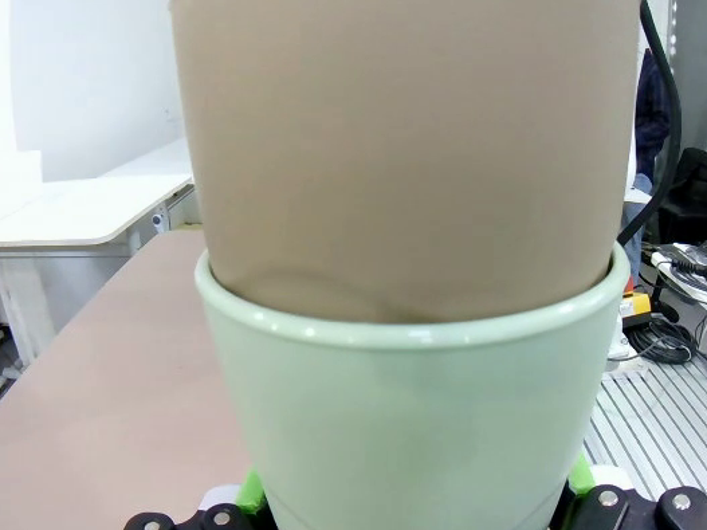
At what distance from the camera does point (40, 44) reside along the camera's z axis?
1.60 m

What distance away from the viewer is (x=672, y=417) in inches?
24.74

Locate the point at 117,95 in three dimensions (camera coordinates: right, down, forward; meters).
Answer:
(-1.307, -0.952, 2.375)

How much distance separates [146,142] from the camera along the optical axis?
2.86m

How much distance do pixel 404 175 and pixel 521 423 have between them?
0.136 feet

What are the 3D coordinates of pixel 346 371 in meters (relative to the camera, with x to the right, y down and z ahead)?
(-0.001, 0.014, 0.064)

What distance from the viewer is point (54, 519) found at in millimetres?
312

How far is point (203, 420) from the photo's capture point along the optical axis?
447mm

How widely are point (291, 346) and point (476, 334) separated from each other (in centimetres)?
2.5

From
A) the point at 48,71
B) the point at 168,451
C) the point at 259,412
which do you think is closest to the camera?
the point at 259,412

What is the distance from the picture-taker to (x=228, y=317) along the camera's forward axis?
0.07m

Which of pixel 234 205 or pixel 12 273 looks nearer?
pixel 234 205

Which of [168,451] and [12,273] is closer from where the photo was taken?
[168,451]

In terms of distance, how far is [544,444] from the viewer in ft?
0.24

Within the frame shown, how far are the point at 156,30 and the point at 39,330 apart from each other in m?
2.06

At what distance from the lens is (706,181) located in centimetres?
216.7

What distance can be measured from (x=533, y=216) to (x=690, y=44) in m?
3.90

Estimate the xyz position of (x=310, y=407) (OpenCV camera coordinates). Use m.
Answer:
(-0.006, 0.021, 0.070)

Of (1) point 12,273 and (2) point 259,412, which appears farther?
(1) point 12,273

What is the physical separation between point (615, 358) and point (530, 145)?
0.85 m

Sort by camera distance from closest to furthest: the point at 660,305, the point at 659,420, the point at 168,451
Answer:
the point at 168,451
the point at 659,420
the point at 660,305

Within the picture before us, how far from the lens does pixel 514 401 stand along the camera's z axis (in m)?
0.07
